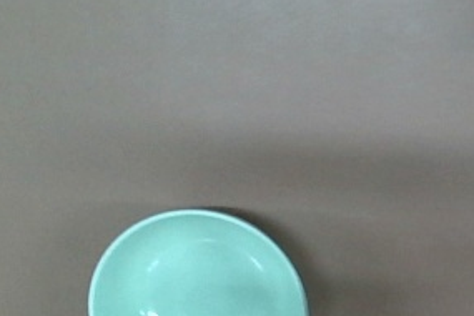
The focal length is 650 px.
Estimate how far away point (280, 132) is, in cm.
42.2
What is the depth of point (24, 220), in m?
0.439
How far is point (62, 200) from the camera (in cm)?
43.5
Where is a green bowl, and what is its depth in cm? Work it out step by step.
Pixel: (197, 301)
Opposite edges: (88, 311), (306, 311)
Apparent span = 306 - 88 = 218 px
Physical span ≈ 13.7 cm
Distance = focal length · physical span / apparent span = 650 · 13.7 / 218 = 40.8 cm
